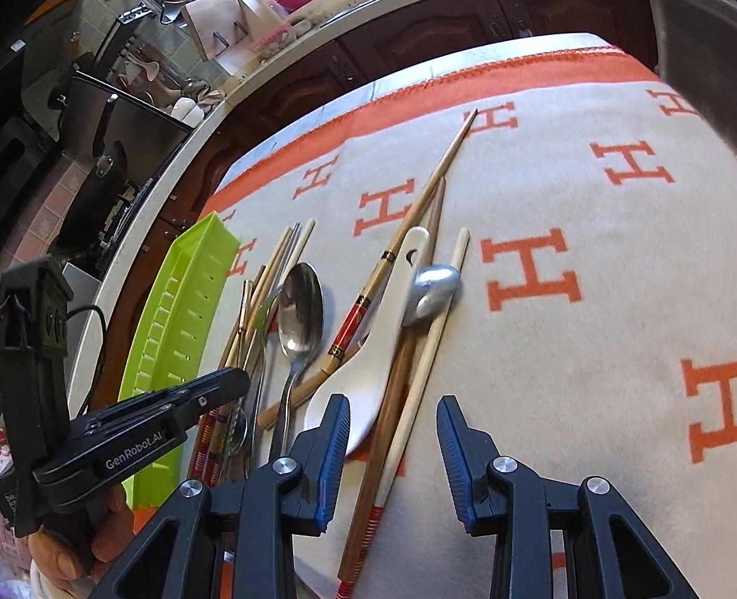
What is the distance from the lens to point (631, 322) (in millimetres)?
113

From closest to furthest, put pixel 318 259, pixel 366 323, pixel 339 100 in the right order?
1. pixel 366 323
2. pixel 318 259
3. pixel 339 100

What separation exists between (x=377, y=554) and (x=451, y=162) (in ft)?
0.886

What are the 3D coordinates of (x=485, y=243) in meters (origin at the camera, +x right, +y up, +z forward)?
(0.069, 0.035, 0.180)

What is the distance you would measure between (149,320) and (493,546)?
434 mm

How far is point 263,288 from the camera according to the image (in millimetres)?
274

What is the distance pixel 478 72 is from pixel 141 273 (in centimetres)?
68.4

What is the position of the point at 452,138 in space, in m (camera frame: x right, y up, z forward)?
(0.070, 0.144, 0.247)

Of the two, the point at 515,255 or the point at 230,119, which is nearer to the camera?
the point at 515,255

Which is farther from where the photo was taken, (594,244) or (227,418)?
(227,418)

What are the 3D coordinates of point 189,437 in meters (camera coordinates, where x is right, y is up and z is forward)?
(-0.179, -0.130, 0.253)

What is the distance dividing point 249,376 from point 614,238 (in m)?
0.269

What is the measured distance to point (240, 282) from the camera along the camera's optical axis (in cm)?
31.4

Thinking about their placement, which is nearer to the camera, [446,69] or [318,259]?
[318,259]

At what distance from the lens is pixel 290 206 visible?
33.3 centimetres

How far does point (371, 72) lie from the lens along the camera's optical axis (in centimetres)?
67.9

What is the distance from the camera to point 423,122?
284mm

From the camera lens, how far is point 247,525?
5.3 cm

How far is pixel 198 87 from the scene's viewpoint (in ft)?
2.795

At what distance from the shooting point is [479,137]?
0.229 metres

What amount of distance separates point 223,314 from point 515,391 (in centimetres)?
28.3

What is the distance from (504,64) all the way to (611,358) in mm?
361

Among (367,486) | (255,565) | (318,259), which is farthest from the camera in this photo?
(318,259)
